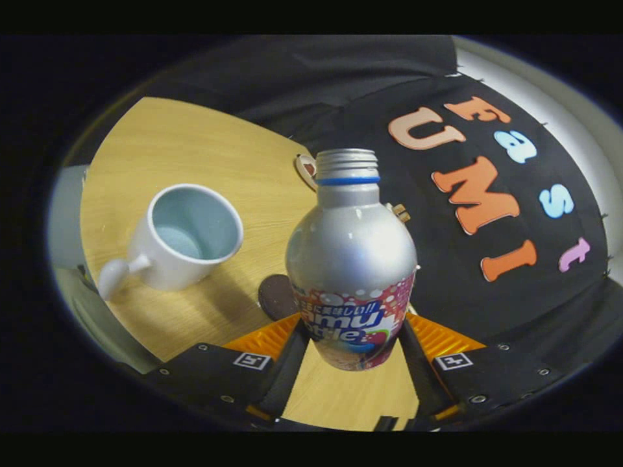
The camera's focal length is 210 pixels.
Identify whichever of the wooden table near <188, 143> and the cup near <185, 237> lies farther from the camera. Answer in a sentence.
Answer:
The more distant is the wooden table.
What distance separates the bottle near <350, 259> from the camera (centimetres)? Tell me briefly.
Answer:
Close to 8.4 cm.
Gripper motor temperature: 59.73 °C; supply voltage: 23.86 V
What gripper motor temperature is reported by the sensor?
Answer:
The reported gripper motor temperature is 59.73 °C.
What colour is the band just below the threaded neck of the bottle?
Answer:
The band is blue.
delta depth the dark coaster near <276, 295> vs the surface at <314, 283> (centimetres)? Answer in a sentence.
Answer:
I'd say 19.3 cm.
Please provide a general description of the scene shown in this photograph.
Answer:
A wide-angle view shows a gripper holding an uncapped metallic bottle with a colourful label. A mug rests on the surface to the left, near a dark rounded item. On the right, decorative letters are displayed against a dark background.
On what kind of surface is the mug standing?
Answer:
The mug is standing on a light wood-toned tabletop.
